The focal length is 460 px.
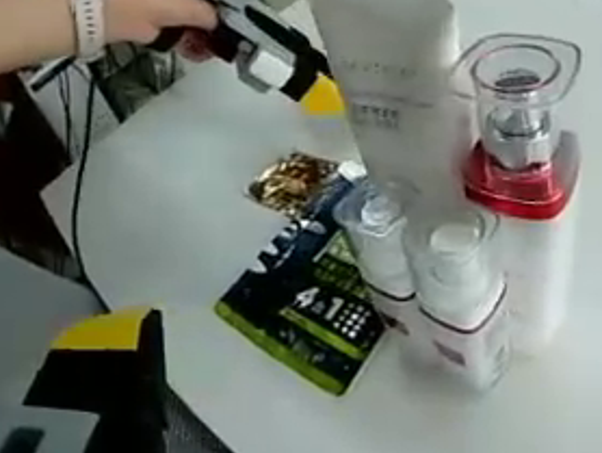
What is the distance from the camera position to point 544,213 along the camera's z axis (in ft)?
0.431

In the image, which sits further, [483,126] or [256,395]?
[256,395]

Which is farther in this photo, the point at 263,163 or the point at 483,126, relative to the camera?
the point at 263,163

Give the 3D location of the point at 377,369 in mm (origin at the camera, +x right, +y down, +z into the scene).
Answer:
(39, 80, 242)

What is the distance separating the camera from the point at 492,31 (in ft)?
1.402

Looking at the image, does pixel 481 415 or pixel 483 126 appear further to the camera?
pixel 481 415

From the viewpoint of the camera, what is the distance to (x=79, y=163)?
53.7cm

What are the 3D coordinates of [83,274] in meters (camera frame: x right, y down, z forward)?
(-0.202, 0.054, 0.390)

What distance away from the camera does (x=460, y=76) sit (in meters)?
0.127

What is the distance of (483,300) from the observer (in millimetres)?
152

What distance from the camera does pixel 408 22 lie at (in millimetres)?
126

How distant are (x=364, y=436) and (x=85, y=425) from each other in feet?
0.580

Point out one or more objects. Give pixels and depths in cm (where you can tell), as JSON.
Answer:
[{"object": "green packet", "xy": [310, 306], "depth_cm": 28.5}, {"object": "gold sachet", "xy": [284, 178], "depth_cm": 38.1}, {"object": "white tube", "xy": [397, 100], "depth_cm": 15.0}, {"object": "clear cap", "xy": [520, 87]}]

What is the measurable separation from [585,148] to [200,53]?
30.2cm

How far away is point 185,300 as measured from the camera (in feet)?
1.075

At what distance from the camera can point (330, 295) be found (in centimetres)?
28.5

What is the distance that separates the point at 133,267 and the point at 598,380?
0.341 m

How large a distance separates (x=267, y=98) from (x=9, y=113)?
39.0cm
